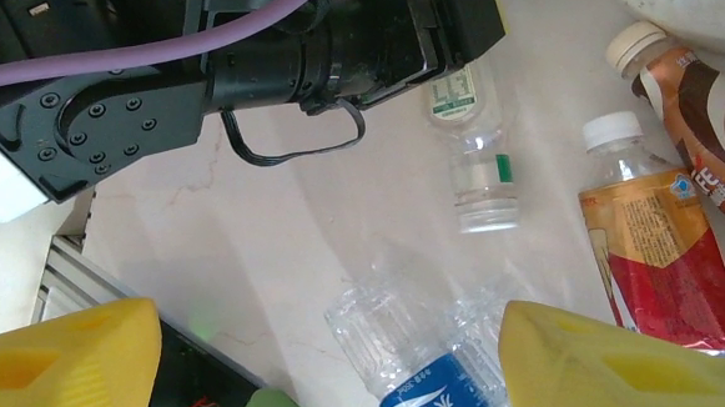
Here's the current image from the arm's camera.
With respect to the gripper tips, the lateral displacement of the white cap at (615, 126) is seventeen centimetres right.
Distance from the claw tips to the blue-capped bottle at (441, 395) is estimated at twenty-six centimetres.
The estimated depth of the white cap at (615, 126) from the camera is twenty-eight centimetres.
